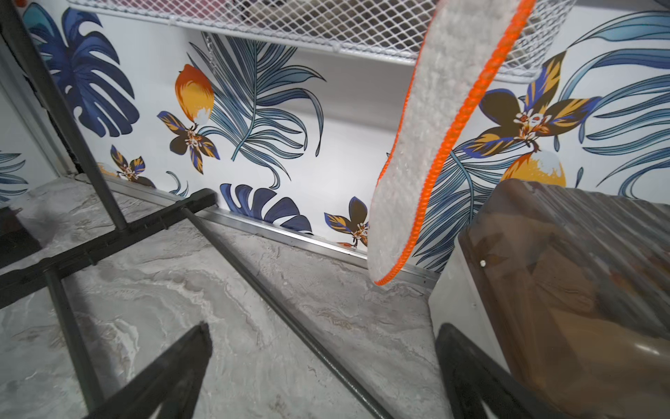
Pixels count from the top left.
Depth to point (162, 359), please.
7.2 cm.
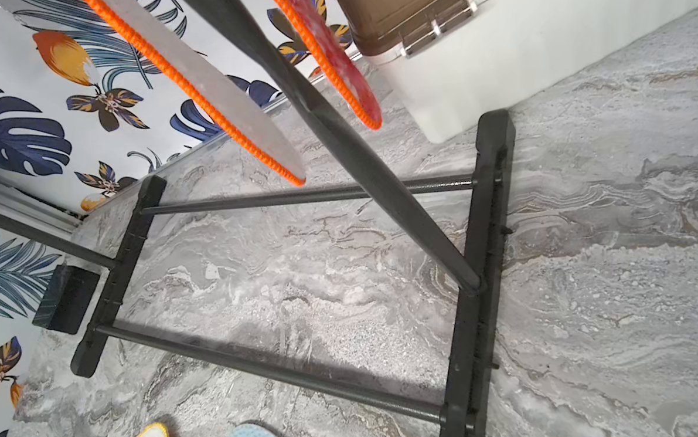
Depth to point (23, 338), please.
75.4 cm.
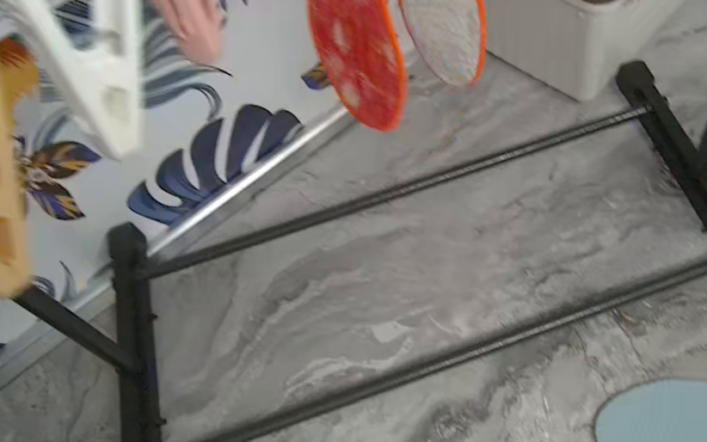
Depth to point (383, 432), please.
49.0 cm.
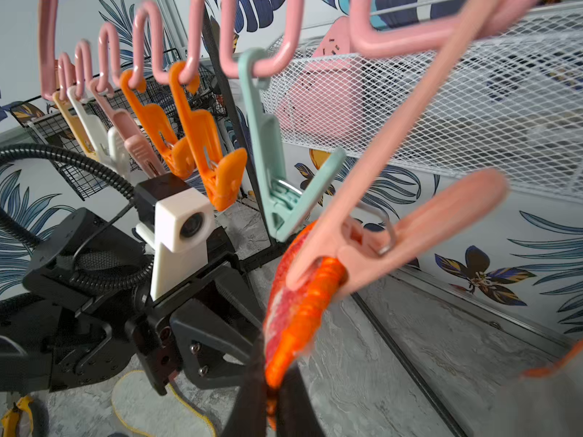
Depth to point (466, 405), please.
36.3 cm.
